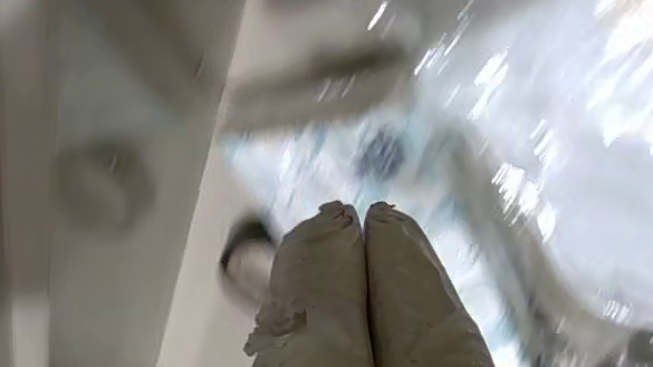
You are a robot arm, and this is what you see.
Query: What's the distance to pixel (x=382, y=22) from the camera position? (in millimeters) Roughly is fine. Leave out the unit.
Result: 268
Query: What's the distance to pixel (x=422, y=18) from the camera position? (in millimeters) Roughly is fine. Leave out the unit.
Result: 262
Query: What's the distance to pixel (x=454, y=125) from the camera position? (in millimeters) Roughly is fine. Leave out the unit.
Result: 282
Query: What's the distance to pixel (x=603, y=189) from the camera position? (in millimeters) Roughly is fine. Leave out the unit.
Result: 278
Query: What's the distance to pixel (x=464, y=138) from the camera position? (in millimeters) Roughly is fine. Leave out the unit.
Result: 283
Query: What's the distance to pixel (x=524, y=253) from the camera position? (in millimeters) Roughly is fine. Leave out the unit.
Result: 306
